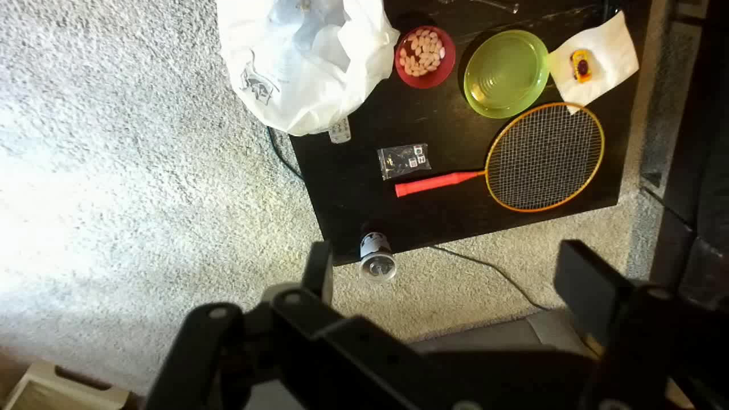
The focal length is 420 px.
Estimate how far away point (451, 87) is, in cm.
91.2
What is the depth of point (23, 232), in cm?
141.5
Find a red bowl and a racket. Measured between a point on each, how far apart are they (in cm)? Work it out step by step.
Red bowl: at (424, 57), depth ~ 86.4 cm
Racket: at (544, 156), depth ~ 102.8 cm
Gap in the image plane ~ 36.7 cm
Depth gap = 102.8 - 86.4 = 16.4 cm
Total distance = sqrt(gap in the image plane**2 + depth gap**2) = sqrt(36.7**2 + 16.4**2) = 40.2 cm
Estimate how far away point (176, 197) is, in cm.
141.6
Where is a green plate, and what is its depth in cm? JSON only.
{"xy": [506, 74], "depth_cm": 90.5}
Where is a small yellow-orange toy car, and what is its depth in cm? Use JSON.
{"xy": [581, 65], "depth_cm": 90.5}
